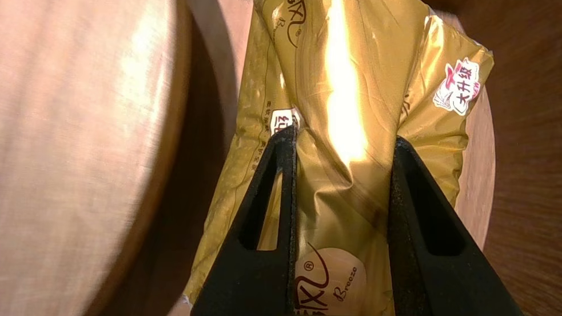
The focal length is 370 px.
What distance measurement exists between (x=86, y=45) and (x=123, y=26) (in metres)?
0.015

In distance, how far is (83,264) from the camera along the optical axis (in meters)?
0.126

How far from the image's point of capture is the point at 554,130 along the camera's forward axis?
0.173 m

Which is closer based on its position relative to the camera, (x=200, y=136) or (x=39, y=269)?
(x=39, y=269)

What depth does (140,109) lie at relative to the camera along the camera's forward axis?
12.9cm

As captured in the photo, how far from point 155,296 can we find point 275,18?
0.173m

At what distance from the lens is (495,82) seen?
0.216 m

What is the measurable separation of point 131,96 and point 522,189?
200mm

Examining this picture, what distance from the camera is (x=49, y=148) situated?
0.130 m

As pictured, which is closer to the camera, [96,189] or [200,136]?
[96,189]

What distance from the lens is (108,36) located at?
13.2 cm

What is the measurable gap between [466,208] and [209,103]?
0.171 m

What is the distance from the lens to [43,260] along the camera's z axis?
0.415ft

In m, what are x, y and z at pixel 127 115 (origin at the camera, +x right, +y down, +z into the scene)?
(-0.051, -0.015, 0.129)

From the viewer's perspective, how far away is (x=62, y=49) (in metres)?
0.134

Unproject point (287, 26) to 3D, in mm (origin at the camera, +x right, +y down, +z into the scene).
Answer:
(3, -47, 130)

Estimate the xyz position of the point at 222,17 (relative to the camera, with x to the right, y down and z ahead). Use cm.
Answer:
(-3.6, -8.8, 23.2)

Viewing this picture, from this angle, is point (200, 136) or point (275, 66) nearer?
point (275, 66)

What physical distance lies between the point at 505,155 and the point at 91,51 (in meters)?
0.220

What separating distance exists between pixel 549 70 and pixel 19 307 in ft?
0.793

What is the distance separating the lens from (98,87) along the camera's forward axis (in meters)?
0.131
